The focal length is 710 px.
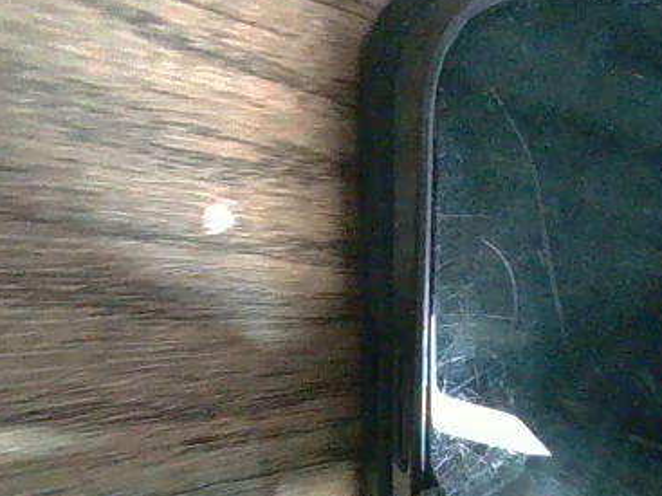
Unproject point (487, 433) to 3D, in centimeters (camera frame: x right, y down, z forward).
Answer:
(2.6, 3.1, 11.5)

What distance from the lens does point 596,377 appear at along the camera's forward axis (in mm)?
129

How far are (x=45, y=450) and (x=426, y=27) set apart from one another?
0.063 metres

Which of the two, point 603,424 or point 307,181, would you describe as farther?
point 603,424

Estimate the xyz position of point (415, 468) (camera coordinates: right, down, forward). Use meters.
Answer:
(0.011, 0.029, 0.091)

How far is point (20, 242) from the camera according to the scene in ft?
0.219

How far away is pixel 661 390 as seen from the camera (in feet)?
0.461

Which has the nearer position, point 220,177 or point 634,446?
point 220,177

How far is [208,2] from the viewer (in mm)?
73

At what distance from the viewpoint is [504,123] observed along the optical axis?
0.099 meters

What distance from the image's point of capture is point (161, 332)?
0.259 ft

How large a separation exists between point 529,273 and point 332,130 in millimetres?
43

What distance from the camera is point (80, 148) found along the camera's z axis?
68mm

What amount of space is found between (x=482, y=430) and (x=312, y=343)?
0.038 meters

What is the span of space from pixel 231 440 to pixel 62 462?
0.84 inches

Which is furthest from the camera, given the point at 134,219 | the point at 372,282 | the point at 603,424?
the point at 603,424

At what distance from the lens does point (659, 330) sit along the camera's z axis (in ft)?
0.451

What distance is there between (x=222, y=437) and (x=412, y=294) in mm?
30

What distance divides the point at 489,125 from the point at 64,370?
0.062 metres

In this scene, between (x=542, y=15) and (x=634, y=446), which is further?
(x=634, y=446)

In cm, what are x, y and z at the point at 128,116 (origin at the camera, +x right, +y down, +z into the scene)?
(-1.9, -1.2, 7.0)

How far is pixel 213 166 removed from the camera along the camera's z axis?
78 mm

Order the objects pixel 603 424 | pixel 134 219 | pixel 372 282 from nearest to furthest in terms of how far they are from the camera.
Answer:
1. pixel 134 219
2. pixel 372 282
3. pixel 603 424
